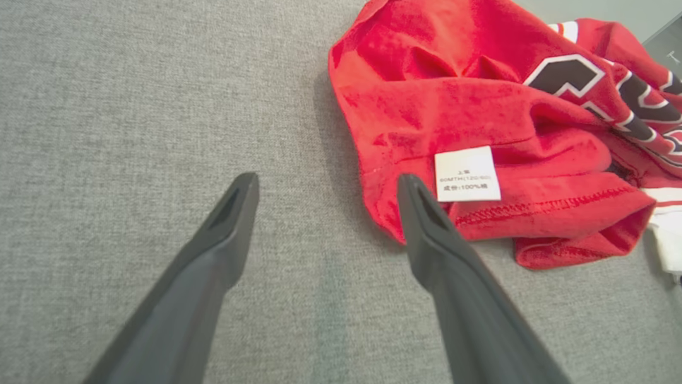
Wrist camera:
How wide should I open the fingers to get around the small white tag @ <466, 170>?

2.5 centimetres

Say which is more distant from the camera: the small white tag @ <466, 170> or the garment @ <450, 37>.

the garment

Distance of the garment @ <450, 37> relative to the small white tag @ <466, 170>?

9.1 centimetres

